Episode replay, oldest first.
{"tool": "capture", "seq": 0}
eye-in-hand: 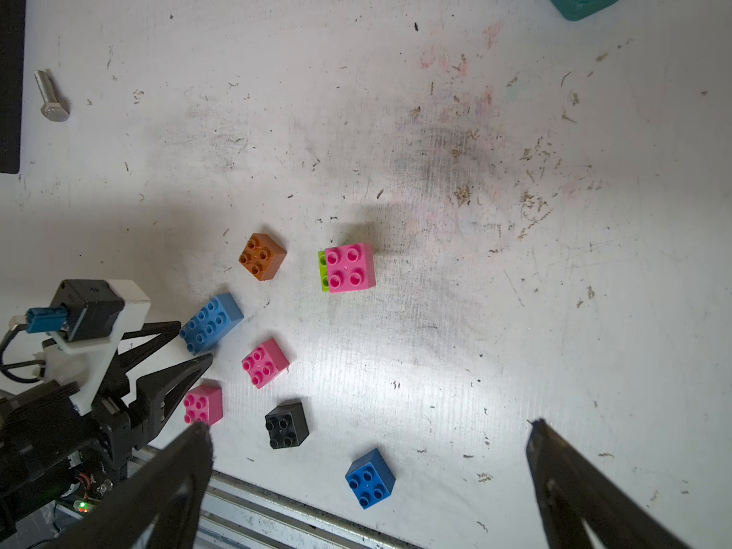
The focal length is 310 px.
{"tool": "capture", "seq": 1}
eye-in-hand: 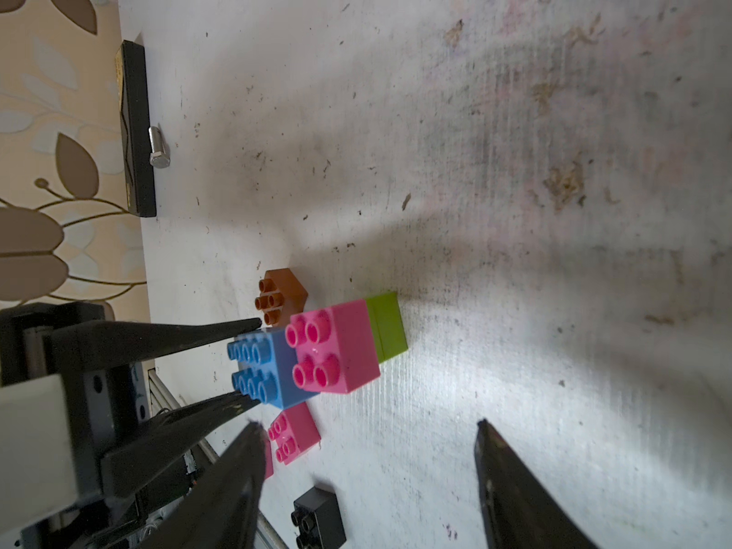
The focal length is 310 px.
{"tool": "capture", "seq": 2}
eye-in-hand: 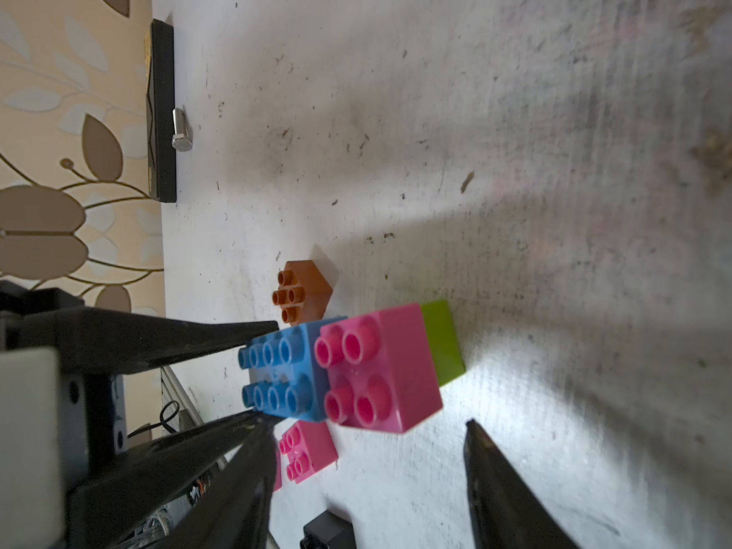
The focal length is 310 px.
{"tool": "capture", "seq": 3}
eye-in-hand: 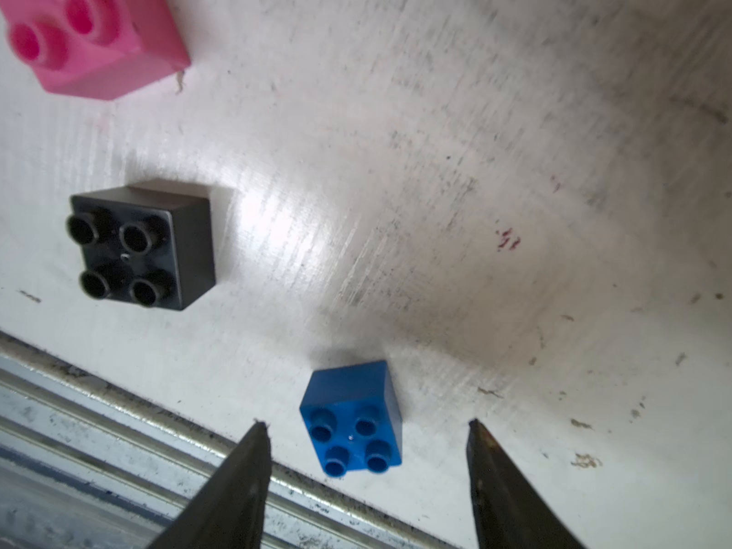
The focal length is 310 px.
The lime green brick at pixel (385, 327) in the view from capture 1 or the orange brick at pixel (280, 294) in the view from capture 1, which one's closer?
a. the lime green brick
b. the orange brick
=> a.
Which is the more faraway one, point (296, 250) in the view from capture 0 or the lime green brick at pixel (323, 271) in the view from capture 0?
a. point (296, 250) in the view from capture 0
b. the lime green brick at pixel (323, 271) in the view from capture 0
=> a.
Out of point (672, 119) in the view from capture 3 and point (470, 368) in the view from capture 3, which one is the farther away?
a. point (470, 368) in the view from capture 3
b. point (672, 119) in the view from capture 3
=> a.
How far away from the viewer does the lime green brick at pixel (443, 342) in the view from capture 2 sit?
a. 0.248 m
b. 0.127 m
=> b.
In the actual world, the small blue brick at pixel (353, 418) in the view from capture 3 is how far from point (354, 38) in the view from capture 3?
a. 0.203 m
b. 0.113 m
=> b.
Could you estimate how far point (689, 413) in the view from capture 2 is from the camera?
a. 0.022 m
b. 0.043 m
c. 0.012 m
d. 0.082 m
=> d.
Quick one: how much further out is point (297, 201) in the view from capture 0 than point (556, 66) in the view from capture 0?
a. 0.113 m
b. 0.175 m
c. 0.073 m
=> c.
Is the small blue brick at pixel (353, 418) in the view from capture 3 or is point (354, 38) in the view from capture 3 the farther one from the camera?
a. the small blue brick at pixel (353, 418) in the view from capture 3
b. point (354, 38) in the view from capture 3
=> a.
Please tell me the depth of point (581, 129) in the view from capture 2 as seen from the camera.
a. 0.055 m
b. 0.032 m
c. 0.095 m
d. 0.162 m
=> c.
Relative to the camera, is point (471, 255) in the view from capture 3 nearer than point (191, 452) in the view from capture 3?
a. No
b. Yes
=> b.
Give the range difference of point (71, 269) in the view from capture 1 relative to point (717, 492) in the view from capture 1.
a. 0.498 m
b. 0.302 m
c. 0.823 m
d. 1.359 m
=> a.
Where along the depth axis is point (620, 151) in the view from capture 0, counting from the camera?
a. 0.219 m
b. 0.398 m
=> a.
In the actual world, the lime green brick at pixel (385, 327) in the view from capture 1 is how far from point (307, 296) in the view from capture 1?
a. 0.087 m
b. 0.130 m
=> a.
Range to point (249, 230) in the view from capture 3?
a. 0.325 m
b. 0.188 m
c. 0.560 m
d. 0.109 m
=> d.
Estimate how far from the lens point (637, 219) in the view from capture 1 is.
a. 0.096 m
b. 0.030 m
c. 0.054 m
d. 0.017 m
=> a.
